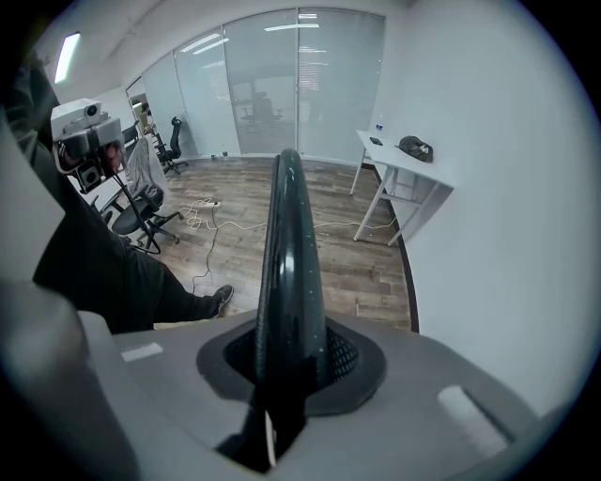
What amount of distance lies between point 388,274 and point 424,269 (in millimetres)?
309

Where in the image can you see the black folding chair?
(141, 214)

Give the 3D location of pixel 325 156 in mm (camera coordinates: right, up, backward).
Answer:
(517, 1437, -2332)

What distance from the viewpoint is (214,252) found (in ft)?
4.161

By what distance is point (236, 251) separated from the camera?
1272mm

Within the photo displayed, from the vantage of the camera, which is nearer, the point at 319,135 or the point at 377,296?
the point at 377,296

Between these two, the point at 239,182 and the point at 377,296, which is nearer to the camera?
the point at 377,296

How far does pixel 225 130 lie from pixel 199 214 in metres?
1.954

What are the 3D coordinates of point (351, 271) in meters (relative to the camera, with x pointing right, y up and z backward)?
(0.459, -0.289, -1.124)

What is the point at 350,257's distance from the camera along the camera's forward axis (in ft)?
3.931

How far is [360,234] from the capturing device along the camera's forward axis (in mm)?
1225

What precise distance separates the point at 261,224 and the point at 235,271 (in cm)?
55.4

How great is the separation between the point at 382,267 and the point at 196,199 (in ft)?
8.151

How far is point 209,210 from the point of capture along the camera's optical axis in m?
1.644

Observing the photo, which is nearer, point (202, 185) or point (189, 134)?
point (202, 185)

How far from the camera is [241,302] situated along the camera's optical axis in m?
0.988

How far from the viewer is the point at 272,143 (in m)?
2.348

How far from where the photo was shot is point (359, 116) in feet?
5.565
